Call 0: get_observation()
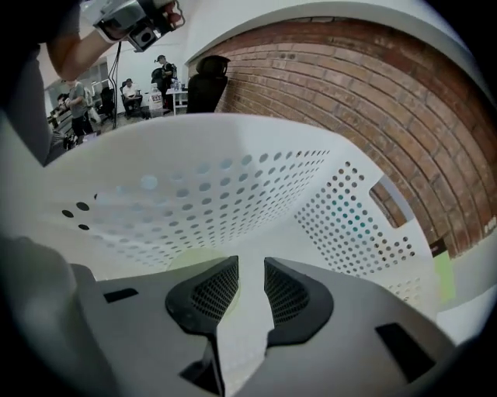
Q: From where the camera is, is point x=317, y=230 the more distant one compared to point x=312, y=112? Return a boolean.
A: False
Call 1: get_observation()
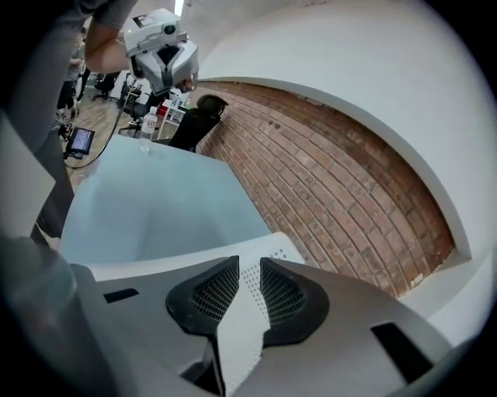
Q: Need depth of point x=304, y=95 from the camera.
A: Roughly 47.8 cm
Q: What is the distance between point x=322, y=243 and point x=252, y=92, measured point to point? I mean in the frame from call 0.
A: Roughly 97.3 cm
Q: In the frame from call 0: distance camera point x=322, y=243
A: Roughly 23.6 cm
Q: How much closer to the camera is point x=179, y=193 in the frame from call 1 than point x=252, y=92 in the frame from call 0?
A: 23.5 cm
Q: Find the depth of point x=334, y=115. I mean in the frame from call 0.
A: Roughly 34.6 cm
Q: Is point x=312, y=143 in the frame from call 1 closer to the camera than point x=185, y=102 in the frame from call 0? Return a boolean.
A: True
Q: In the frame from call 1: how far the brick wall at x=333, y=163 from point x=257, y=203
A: Roughly 46.1 cm
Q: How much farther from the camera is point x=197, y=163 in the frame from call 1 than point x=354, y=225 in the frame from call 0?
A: 50.4 cm
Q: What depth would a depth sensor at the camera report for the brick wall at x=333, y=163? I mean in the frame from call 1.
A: Roughly 44.5 cm
